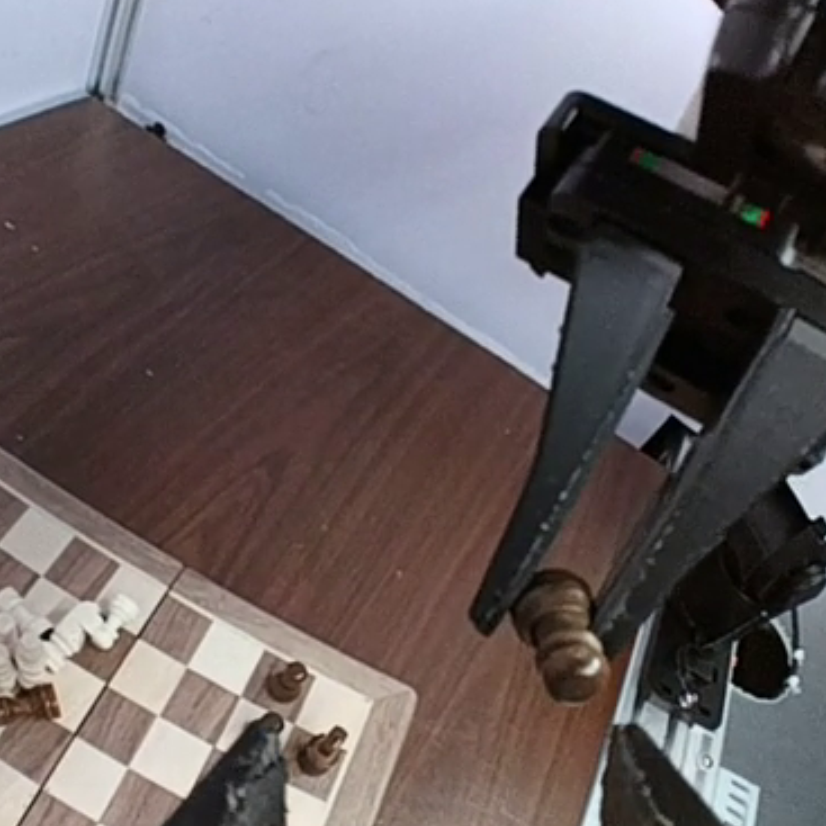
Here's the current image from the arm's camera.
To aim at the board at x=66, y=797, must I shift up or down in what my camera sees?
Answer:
down
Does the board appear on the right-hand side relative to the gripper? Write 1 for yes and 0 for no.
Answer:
0
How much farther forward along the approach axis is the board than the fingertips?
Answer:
approximately 4.0 in
